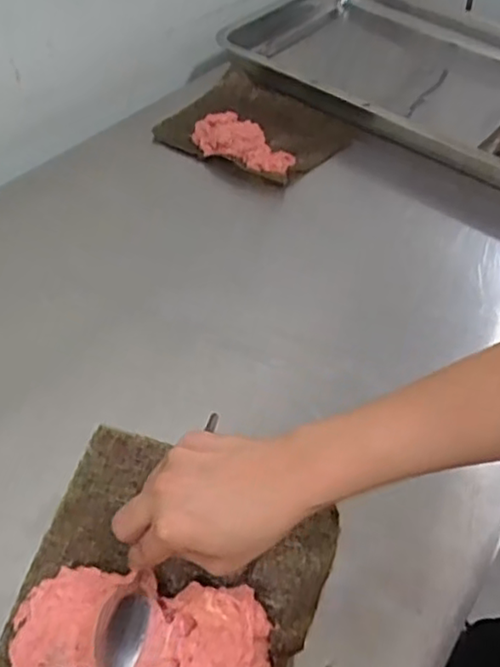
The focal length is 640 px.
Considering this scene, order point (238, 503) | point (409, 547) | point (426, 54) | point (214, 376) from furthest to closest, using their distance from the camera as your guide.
point (426, 54), point (214, 376), point (409, 547), point (238, 503)

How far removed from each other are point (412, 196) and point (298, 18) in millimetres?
501

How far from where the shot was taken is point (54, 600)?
43.5cm

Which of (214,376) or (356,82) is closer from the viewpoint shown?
(214,376)

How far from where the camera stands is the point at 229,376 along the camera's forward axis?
0.57 m

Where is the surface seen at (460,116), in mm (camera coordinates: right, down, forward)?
(361, -372, 1079)

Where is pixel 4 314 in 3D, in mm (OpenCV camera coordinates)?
(-231, -19, 610)

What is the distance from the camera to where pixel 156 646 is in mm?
421

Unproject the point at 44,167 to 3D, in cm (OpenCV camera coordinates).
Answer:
(-24.6, -20.0, 76.2)

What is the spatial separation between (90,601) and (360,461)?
0.21 meters

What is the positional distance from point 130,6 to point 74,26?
14.3 centimetres

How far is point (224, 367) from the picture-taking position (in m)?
0.58

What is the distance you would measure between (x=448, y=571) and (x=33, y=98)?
64.9 centimetres

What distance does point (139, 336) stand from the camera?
59.6 centimetres

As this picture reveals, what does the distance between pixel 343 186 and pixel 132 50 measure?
0.36 m

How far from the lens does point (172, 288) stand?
25.36 inches

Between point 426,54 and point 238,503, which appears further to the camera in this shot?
point 426,54

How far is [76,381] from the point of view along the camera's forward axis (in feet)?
1.85

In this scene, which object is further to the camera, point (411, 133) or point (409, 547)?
point (411, 133)

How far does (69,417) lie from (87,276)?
0.547 feet

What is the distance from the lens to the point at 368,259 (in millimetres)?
692

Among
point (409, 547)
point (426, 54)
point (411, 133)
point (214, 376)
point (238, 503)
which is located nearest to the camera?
point (238, 503)

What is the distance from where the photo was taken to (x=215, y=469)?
37.1cm
